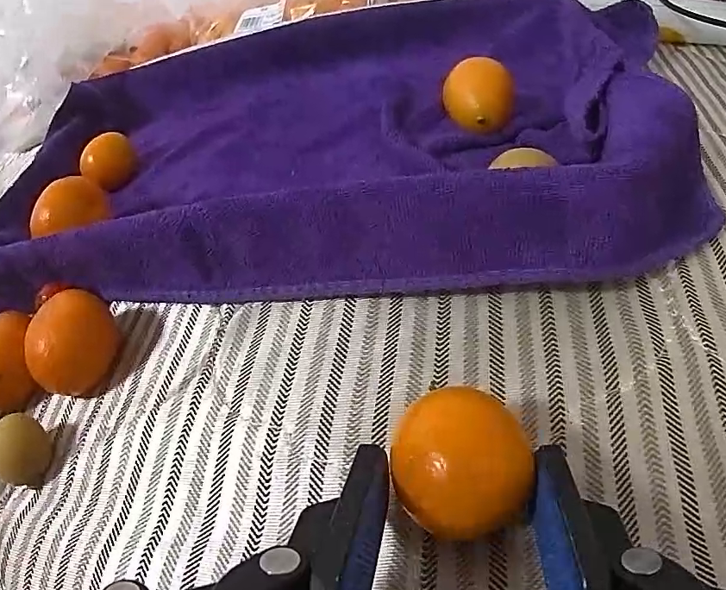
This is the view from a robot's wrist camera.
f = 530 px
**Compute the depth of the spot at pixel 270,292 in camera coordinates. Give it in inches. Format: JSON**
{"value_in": 7.2}

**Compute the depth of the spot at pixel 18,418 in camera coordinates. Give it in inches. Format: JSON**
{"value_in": 6.2}

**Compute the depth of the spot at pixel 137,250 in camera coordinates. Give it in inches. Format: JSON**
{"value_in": 7.3}

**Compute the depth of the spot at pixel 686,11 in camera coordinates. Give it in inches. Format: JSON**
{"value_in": 9.5}

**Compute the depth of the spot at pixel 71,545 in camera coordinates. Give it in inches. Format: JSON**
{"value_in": 5.3}

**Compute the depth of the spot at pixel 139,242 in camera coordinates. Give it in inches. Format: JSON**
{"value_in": 7.3}

